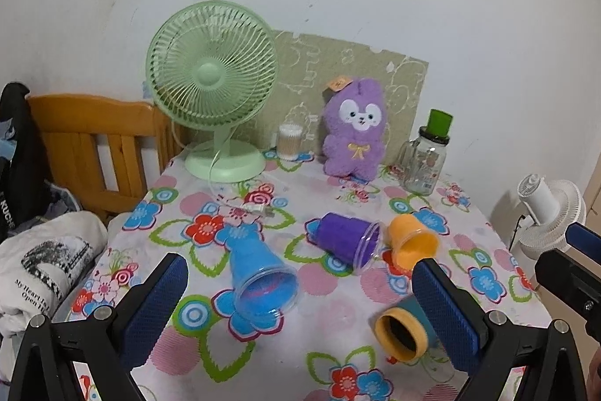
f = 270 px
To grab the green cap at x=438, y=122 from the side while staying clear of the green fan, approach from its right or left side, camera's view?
Right

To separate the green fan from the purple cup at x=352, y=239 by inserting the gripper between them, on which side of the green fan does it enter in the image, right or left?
Right

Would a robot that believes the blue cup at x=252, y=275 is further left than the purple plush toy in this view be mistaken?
No

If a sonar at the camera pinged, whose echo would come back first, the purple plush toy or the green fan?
The green fan

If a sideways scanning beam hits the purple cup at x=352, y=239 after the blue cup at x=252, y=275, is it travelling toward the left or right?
Right

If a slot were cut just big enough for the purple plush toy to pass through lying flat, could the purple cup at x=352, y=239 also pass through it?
Yes

